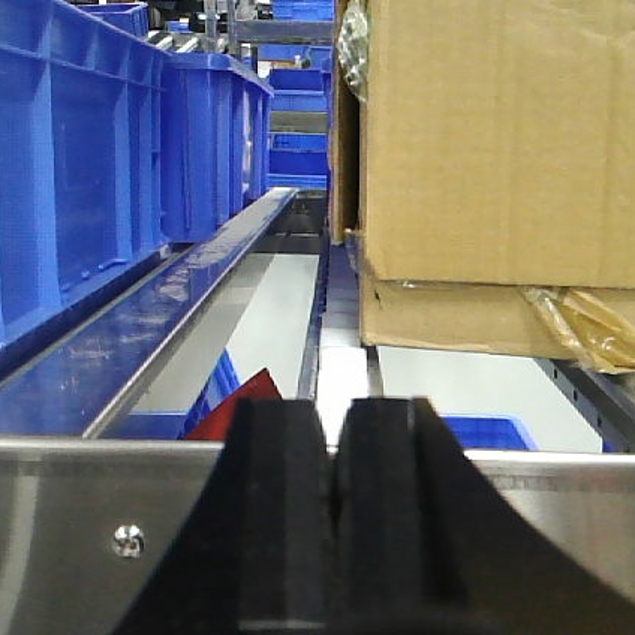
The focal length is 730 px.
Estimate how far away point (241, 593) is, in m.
0.07
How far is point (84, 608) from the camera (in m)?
0.19
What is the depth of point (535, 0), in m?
0.33
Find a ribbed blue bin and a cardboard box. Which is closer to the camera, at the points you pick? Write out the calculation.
Ribbed blue bin: at (216, 104), depth ≈ 67.4 cm
Cardboard box: at (595, 132), depth ≈ 33.2 cm
Comparison: 33.2 < 67.4
Closer to the camera: cardboard box
